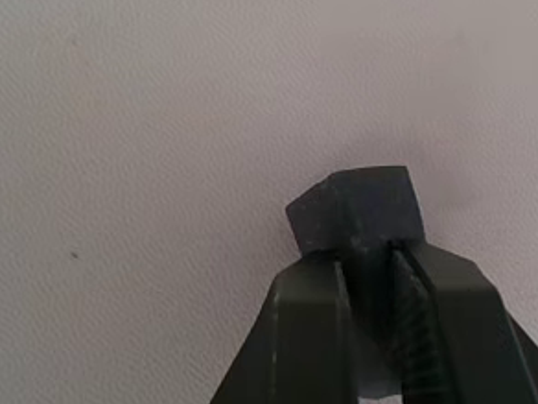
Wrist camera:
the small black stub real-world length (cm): 1.9
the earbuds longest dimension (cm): Earbuds not visible.
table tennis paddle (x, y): Not visible.
